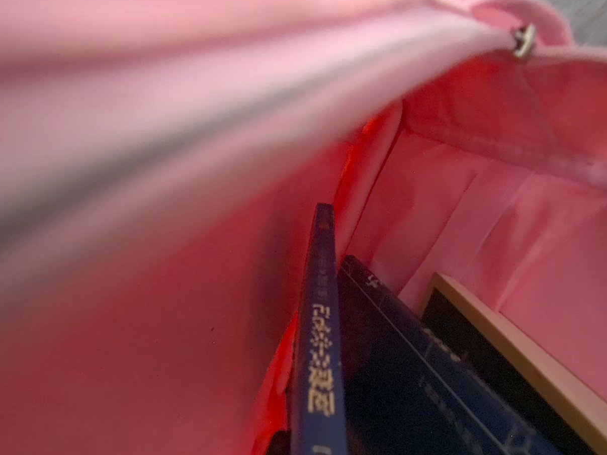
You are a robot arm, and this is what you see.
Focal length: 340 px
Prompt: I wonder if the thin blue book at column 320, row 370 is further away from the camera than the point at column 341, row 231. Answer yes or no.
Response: no

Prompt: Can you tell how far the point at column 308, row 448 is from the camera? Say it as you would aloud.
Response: seven centimetres

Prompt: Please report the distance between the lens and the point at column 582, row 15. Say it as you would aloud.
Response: nineteen centimetres

